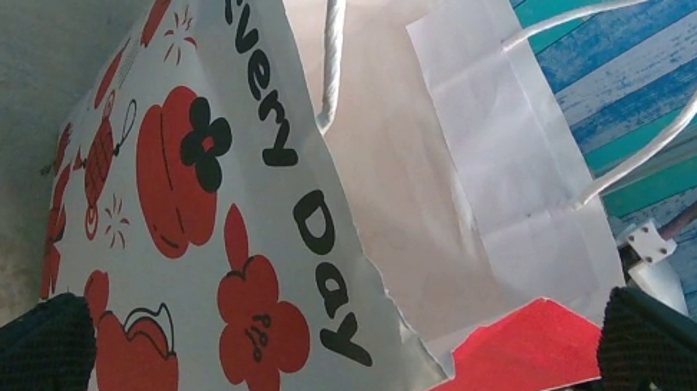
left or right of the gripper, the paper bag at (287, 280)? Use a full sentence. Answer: For alignment with the paper bag at (287, 280), the direction of travel is left.
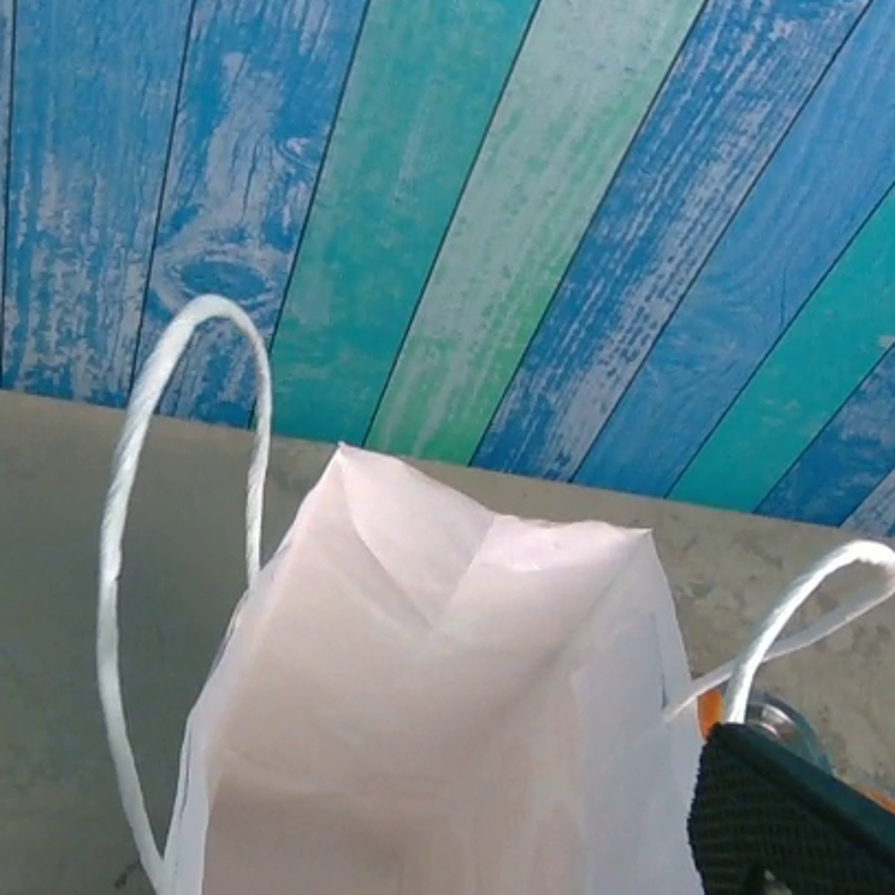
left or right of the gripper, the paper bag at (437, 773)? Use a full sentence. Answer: For alignment with the paper bag at (437, 773), the direction of travel is right.
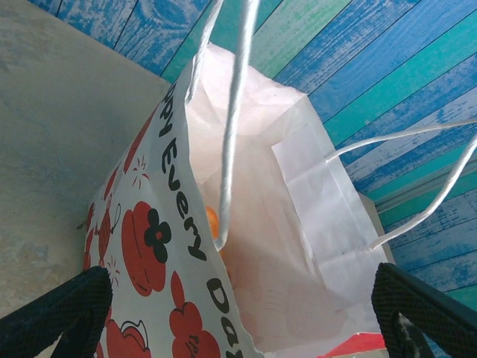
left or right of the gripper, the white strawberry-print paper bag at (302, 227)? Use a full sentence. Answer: For alignment with the white strawberry-print paper bag at (302, 227), the direction of travel is right.
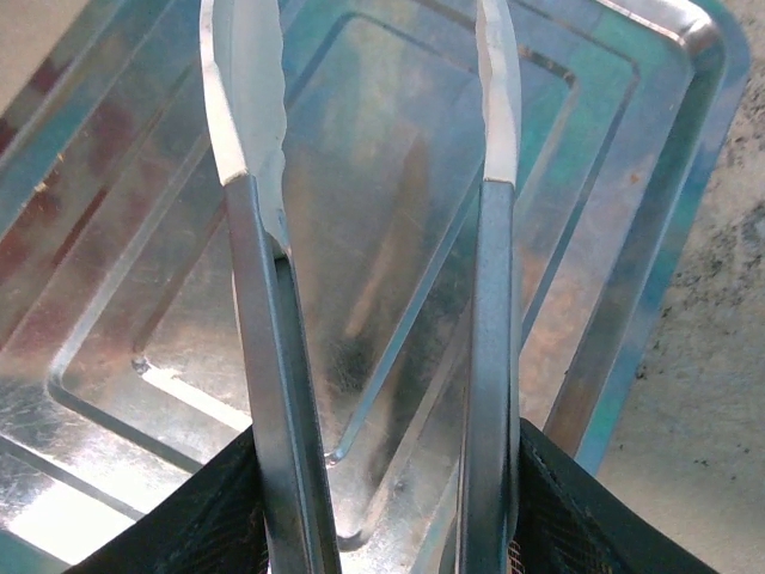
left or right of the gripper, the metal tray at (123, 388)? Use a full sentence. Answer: For alignment with the metal tray at (123, 388), the direction of travel is left.
